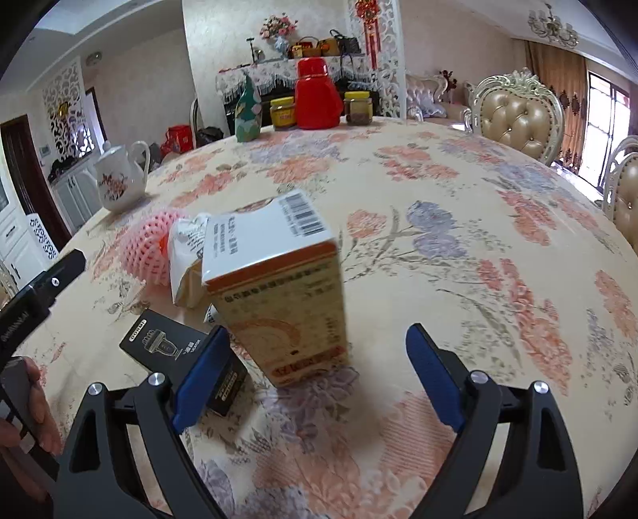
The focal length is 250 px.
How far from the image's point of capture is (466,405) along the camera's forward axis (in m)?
0.060

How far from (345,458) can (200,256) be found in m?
0.166

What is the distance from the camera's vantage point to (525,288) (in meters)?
0.169

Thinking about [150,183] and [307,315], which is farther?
[150,183]

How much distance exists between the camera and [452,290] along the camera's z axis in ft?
0.601

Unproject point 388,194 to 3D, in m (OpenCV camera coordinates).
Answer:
(0.093, -0.092, 0.314)

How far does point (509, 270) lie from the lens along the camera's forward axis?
0.188m

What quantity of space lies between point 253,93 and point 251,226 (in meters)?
0.697

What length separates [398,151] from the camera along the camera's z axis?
0.455 meters

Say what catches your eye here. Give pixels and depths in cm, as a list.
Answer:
- upright yellow box (279,295): 9.2 cm

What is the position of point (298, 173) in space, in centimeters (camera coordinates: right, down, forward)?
(-3.5, -15.1, 39.9)

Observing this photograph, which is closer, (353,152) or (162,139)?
(353,152)

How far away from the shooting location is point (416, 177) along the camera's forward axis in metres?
0.354

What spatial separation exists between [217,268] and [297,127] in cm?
77.6

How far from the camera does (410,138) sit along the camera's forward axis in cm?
54.2

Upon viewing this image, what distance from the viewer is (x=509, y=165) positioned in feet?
1.317

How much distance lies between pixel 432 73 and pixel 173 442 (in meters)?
3.974

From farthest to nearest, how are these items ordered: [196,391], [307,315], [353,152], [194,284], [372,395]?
[353,152] → [194,284] → [372,395] → [307,315] → [196,391]
